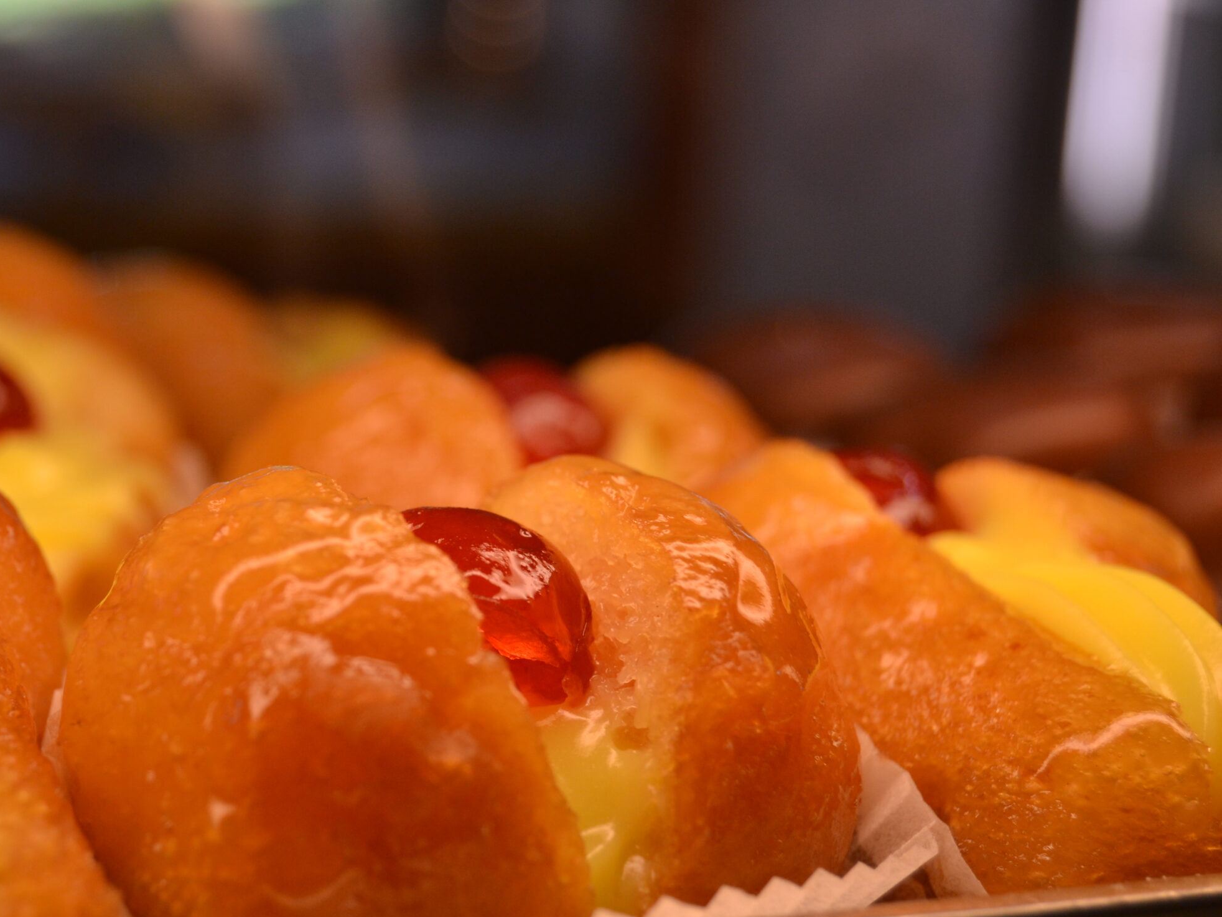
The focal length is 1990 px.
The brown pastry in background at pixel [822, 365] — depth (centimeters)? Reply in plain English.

Relative to the camera, the brown pastry in background at pixel [822, 365] sits at a depth of 35.9 cm.

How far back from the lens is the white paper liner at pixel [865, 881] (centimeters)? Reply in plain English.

Relative to the camera, the white paper liner at pixel [865, 881] sits at a depth of 18.5 cm.

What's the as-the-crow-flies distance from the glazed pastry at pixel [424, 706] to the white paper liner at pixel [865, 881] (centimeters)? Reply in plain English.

In the real scene, the glazed pastry at pixel [424, 706] and the white paper liner at pixel [865, 881] are separated by 4.8 cm, point to point.

